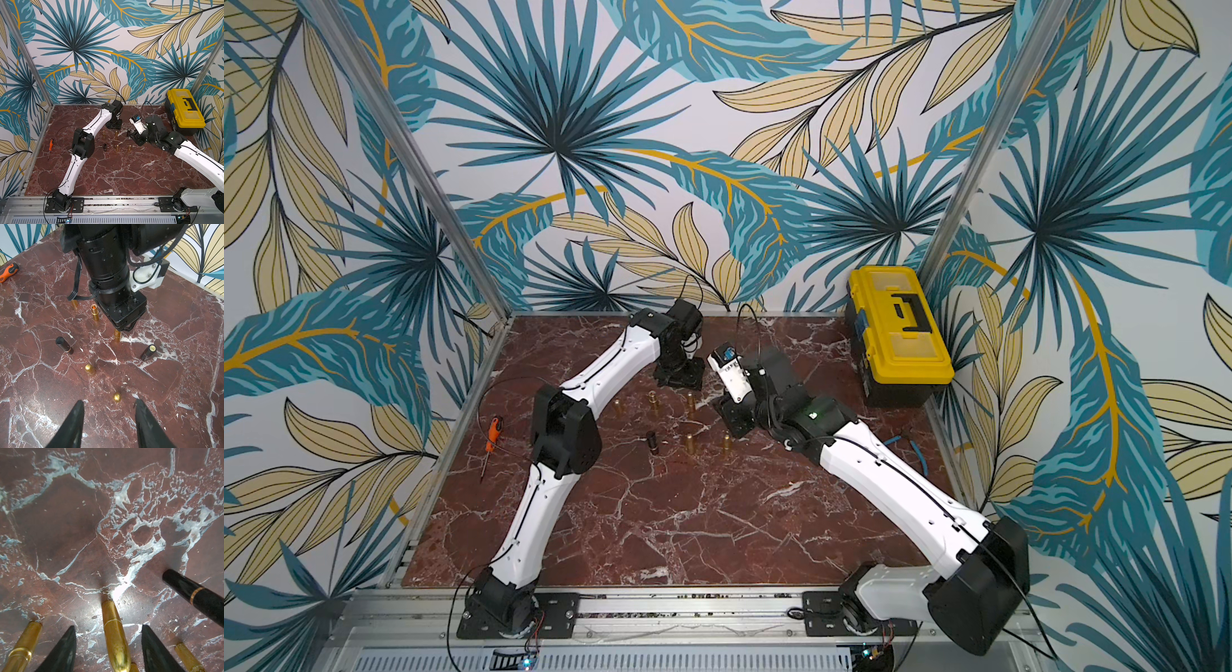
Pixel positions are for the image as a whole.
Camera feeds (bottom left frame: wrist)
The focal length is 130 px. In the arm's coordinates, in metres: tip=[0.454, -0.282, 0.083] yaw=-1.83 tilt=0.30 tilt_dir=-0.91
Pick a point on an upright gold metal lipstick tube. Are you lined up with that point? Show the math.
Upright gold metal lipstick tube: at (116, 642)
Spot straight below the gripper: (99, 591)
Gap right in the picture ≈ 0.007 m
Gap up in the picture ≈ -0.016 m
Picture right, in the arm's axes = (cos(yaw), sin(yaw)) = (cos(-1.83), sin(-1.83)) = (-0.256, -0.967)
Picture up, in the arm's axes = (-sin(yaw), cos(yaw)) = (0.967, -0.256)
Move = gap right × picture right + gap up × picture up = 0.007 × (-0.256, -0.967) + (-0.016) × (0.967, -0.256) = (-0.017, -0.003) m
New position = tip + move = (0.454, -0.282) + (-0.017, -0.003) = (0.437, -0.285) m
Distance to move = √((-0.017)² + (-0.003)²) = 0.017 m
Lined up (within 0.02 m)? 0.017 < 0.02, so yes
